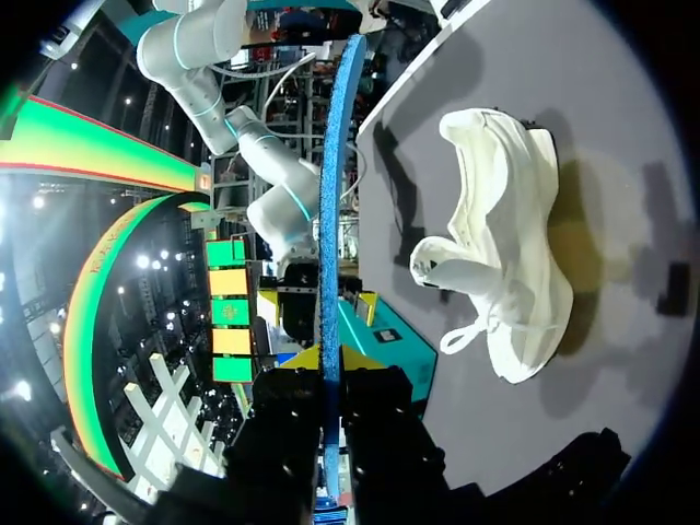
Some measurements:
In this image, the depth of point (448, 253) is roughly 0.19 m.
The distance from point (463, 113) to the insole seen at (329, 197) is 0.17 m.
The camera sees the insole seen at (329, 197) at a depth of 0.09 m.
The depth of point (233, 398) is 6.54 m.
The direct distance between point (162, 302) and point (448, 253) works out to 6.91 m.
